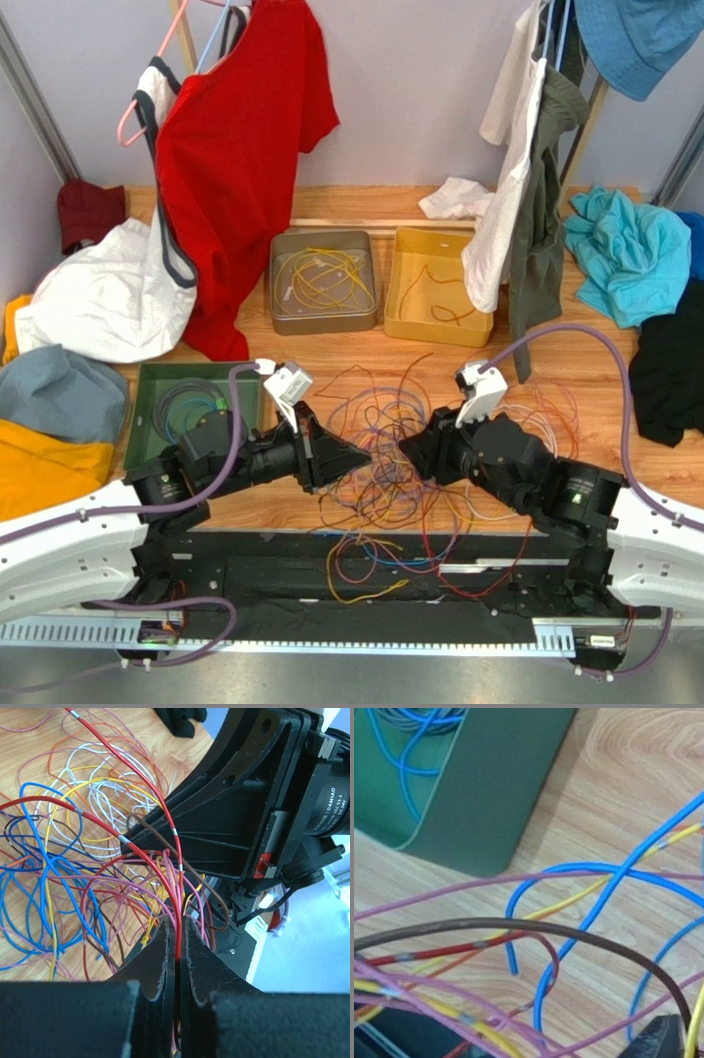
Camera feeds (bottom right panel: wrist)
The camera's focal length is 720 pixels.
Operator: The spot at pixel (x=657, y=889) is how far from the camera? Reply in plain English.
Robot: Depth: 32.3 cm.
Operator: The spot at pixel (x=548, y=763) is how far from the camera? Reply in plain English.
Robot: Depth: 38.3 cm.
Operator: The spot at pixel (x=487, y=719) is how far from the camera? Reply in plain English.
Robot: Depth: 35.1 cm.
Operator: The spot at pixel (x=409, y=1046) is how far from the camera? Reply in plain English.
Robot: Depth: 41.2 cm.
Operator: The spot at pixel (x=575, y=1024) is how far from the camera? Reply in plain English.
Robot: Depth: 33.3 cm.
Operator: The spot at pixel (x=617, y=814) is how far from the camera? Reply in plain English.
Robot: Depth: 35.0 cm.
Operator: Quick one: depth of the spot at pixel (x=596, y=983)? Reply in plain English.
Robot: Around 33.2 cm.
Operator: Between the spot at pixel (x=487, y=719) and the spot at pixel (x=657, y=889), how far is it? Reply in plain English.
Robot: Roughly 11.0 cm.
